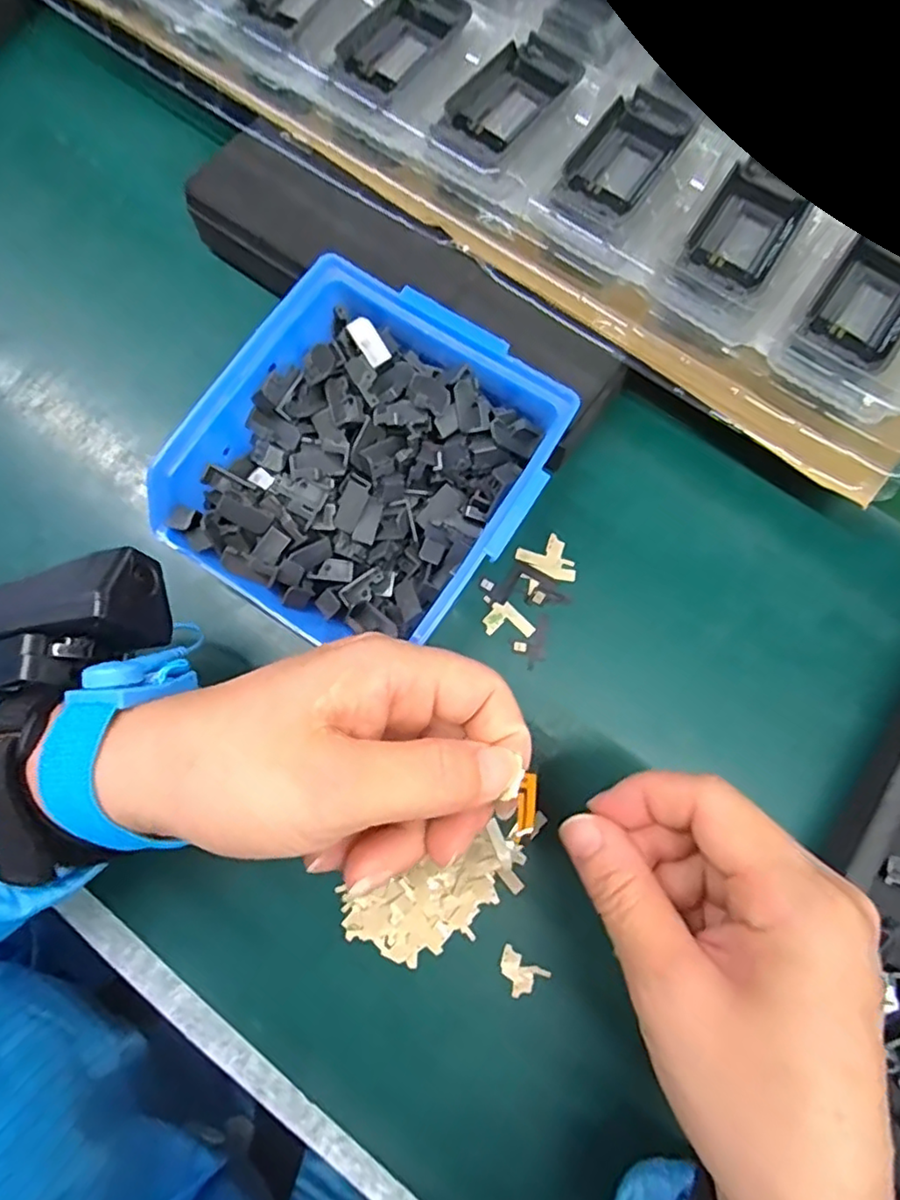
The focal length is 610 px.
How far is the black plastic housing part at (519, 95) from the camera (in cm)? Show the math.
Opposite edges: (464, 137), (555, 48)
Real span ≈ 5.8 cm
Apparent span = √((555 - 464)² + (137 - 48)²) = 127 px
Distance from the camera = focal length × real span / apparent span = 610 × 5.8 / 127 = 27.9 cm
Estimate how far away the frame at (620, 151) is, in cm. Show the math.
Opposite edges: (673, 104), (593, 209)
Real span ≈ 5.7 cm
Apparent span = √((673 - 593)² + (209 - 104)²) = 132 px
Distance from the camera = focal length × real span / apparent span = 610 × 5.7 / 132 = 26.3 cm
